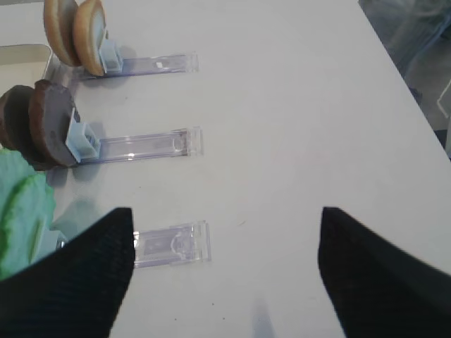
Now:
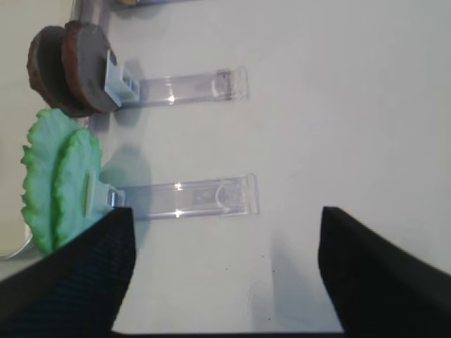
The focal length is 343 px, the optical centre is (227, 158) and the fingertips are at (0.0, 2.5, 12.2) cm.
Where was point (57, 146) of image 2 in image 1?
[13, 183]
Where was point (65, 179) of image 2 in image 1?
[16, 213]
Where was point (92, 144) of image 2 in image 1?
[47, 191]
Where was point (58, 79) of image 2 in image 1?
[21, 131]
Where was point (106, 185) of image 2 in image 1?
[57, 232]
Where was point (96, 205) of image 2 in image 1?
[43, 250]
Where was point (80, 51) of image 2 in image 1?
[47, 104]
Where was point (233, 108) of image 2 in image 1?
[188, 163]
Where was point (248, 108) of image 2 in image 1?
[202, 163]
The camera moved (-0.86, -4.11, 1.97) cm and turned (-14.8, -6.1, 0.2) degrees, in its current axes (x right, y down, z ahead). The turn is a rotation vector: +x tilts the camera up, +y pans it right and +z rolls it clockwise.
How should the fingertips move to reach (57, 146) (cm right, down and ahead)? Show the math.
In image 1: (13, 183)
Lens distortion: small
Without the rotation = (13, 183) rotated by (14.8, 6.1, -0.2) degrees = (58, 95)
Parallax in y = 95 - 146 = -51 px
Pixels from centre = 95 - 158 = -63 px
Depth = (focal length * move down - pixels from centre * move ahead) / parallax = (343 * (-4.11) - (-63) * 1.97) / (-51) = (-1409.73 - (-124.11)) / (-51) = -1285.62 / (-51) = 25.2 cm
Right of the camera = (x - centre x) * depth / focal length = (57 - 227) * 25.2 / 343 = -12.5 cm
Down from the camera = (y - centre y) * depth / focal length = (146 - 158) * 25.2 / 343 = -0.9 cm
Offset = (right, down, depth) - fingertips = (-12.5, -0.9, 25.2) - (0.0, 2.5, 12.2) = (-12.5, -3.4, 13.0) cm
Between the fingers? no
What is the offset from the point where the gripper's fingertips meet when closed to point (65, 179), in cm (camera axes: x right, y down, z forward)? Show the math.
In image 1: (16, 213)
Lens distortion: small
Without the rotation = (16, 213) rotated by (14.8, 6.1, -0.2) degrees = (65, 124)
Parallax in y = 124 - 179 = -55 px
Pixels from centre = 124 - 158 = -34 px
Depth = (focal length * move down - pixels from centre * move ahead) / parallax = (343 * (-4.11) - (-34) * 1.97) / (-55) = (-1409.73 - (-66.98)) / (-55) = -1342.75 / (-55) = 24.4 cm
Right of the camera = (x - centre x) * depth / focal length = (65 - 227) * 24.4 / 343 = -11.5 cm
Down from the camera = (y - centre y) * depth / focal length = (179 - 158) * 24.4 / 343 = 1.5 cm
Offset = (right, down, depth) - fingertips = (-11.5, 1.5, 24.4) - (0.0, 2.5, 12.2) = (-11.5, -1.0, 12.2) cm
Between the fingers? no
